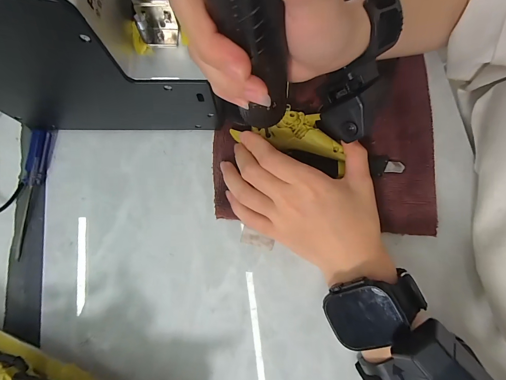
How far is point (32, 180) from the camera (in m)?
0.25
